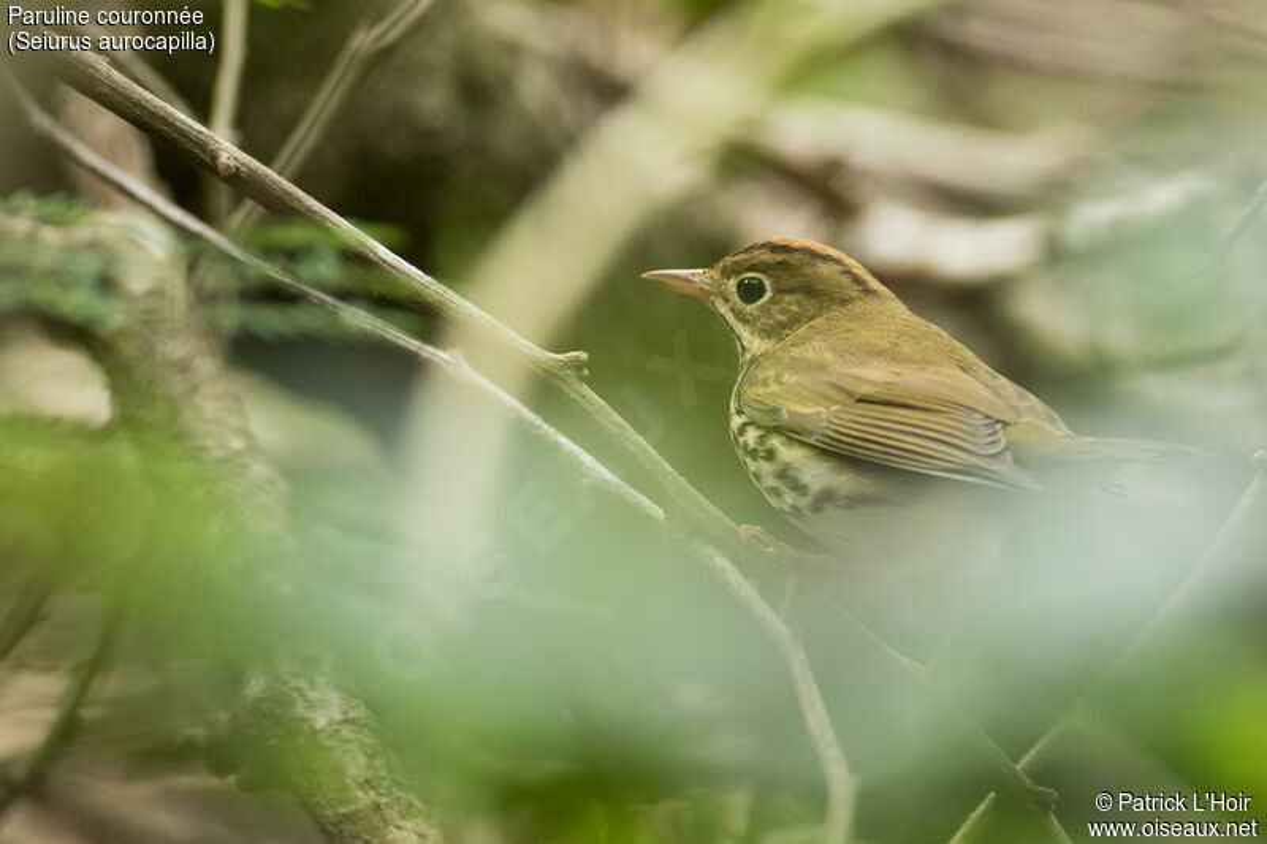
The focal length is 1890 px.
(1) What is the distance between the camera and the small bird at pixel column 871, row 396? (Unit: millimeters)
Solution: 430mm.
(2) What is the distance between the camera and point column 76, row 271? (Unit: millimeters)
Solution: 469mm.
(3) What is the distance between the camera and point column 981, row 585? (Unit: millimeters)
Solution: 422mm.
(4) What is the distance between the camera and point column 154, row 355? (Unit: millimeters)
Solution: 529mm.
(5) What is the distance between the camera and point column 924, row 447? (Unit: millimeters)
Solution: 403mm.
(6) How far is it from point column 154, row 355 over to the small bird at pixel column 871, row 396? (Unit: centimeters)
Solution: 21.3cm.
